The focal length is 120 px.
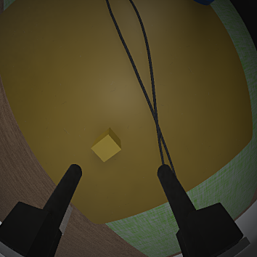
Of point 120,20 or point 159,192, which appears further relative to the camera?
point 159,192

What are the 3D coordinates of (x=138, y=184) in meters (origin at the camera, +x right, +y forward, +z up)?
(0.018, 0.191, -0.093)

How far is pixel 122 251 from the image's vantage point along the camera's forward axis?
5.238 ft

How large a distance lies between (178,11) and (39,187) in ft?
5.71

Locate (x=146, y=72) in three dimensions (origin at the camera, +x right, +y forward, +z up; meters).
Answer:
(0.026, 0.152, 0.075)

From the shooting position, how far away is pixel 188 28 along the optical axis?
139mm

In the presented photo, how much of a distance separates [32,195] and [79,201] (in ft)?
5.43

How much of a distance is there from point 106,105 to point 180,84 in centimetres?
11.0

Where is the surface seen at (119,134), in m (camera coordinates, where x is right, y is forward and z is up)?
(-0.012, 0.168, -0.007)

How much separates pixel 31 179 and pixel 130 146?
1.55 metres

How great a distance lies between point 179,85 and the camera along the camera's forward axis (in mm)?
160

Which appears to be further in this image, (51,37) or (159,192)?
(159,192)

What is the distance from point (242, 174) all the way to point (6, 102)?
176.5 cm

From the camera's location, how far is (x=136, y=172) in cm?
18.5

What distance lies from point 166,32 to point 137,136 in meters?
0.17

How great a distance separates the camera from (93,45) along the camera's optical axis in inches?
5.35

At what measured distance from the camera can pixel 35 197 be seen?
110.7 cm

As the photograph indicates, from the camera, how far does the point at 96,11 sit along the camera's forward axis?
121mm

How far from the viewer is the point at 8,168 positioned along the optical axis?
0.97 m

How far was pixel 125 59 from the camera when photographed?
0.14m
